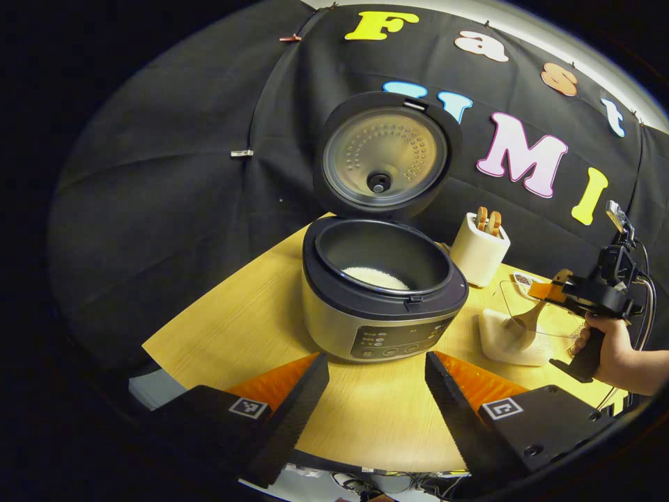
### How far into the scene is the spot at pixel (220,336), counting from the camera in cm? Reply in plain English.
Looks like 29.3 cm.

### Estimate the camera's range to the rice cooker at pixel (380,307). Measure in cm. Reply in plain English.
Roughly 21.6 cm from the viewpoint.

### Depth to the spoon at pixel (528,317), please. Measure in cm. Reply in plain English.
Approximately 25.7 cm.

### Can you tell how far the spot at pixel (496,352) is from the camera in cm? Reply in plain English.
Roughly 26.9 cm.

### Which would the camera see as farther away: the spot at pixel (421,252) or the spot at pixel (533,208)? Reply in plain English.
My answer is the spot at pixel (533,208).

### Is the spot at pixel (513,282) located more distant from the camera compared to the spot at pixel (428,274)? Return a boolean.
True

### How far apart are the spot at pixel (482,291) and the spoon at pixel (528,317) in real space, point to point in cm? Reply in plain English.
About 23.5 cm apart.

